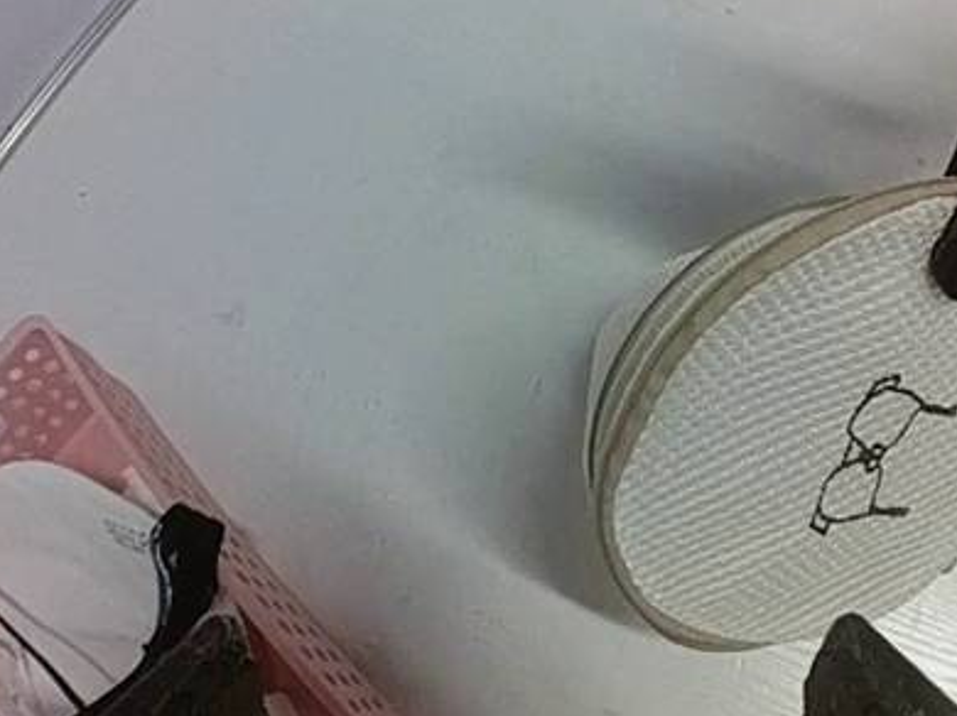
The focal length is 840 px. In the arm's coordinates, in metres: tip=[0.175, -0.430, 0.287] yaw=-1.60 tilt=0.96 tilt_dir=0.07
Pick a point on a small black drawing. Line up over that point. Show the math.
Small black drawing: at (889, 410)
Going straight down, the gripper lands at: (629, 669)
Error right in the picture ≈ 0.085 m
Error up in the picture ≈ 0.068 m
Picture right, in the arm's axes = (cos(yaw), sin(yaw)) = (cos(-1.60), sin(-1.60)) = (-0.029, -1.000)
Picture up, in the arm's axes = (-sin(yaw), cos(yaw)) = (1.000, -0.029)
Move = error right · picture right + error up · picture up = 0.085 · (-0.029, -1.000) + 0.068 · (1.000, -0.029) = (0.066, -0.087) m
New position = tip + move = (0.175, -0.430) + (0.066, -0.087) = (0.241, -0.517) m
Distance to move = √(0.066² + (-0.087)²) = 0.109 m
Lined up before the move (within 0.02 m)? 0.109 ≥ 0.02, so no
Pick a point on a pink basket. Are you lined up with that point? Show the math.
Pink basket: at (65, 410)
Going straight down, the gripper lands at: (629, 669)
Error right in the picture ≈ -0.305 m
Error up in the picture ≈ 0.119 m
Picture right, in the arm's axes = (cos(yaw), sin(yaw)) = (cos(-1.60), sin(-1.60)) = (-0.029, -1.000)
Picture up, in the arm's axes = (-sin(yaw), cos(yaw)) = (1.000, -0.029)
Move = error right · picture right + error up · picture up = -0.305 · (-0.029, -1.000) + 0.119 · (1.000, -0.029) = (0.128, 0.302) m
New position = tip + move = (0.175, -0.430) + (0.128, 0.302) = (0.303, -0.128) m
Distance to move = √(0.128² + 0.302²) = 0.328 m
Lined up (within 0.02 m)? 0.328 ≥ 0.02, so no
